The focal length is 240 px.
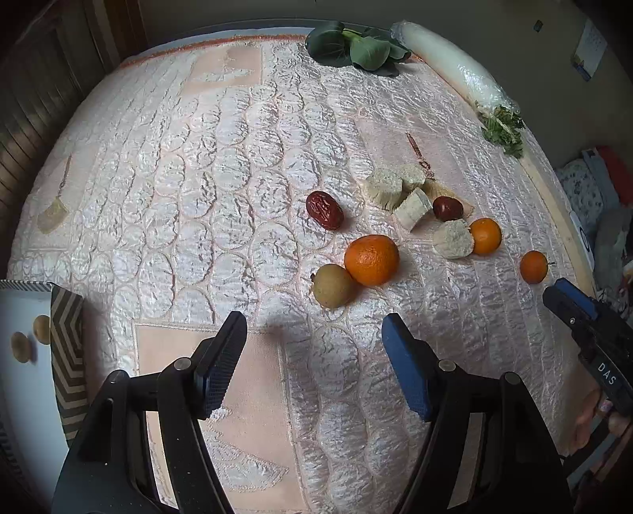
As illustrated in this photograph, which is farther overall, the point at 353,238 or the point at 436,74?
the point at 436,74

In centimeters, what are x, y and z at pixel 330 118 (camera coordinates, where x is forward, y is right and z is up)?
(20.3, 1.7, 13.3)

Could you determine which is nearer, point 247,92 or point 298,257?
point 298,257

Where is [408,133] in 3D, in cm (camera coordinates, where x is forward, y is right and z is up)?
(21.1, 9.7, 12.7)

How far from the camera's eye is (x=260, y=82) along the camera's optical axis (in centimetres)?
21.5

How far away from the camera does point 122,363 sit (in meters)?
0.11

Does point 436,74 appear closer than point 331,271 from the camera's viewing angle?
No

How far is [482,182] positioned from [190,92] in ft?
1.11

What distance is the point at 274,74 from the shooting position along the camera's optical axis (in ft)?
0.73

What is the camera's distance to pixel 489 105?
0.22m

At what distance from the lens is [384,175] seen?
6.62 inches

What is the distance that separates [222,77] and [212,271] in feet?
0.78

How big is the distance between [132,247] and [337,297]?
14.7cm

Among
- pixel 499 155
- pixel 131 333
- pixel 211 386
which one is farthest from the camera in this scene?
pixel 499 155

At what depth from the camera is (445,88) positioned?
0.851 ft

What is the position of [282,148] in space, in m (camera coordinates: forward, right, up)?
(0.185, -0.025, 0.091)

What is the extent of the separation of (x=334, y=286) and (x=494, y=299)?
5.65 inches

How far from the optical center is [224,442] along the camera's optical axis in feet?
0.35

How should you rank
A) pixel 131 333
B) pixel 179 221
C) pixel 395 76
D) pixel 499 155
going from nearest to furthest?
pixel 131 333 < pixel 179 221 < pixel 499 155 < pixel 395 76

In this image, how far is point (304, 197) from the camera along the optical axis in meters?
0.17

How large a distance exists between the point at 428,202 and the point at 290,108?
0.507 ft

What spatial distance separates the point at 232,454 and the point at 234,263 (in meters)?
0.12

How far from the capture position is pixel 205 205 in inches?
6.19
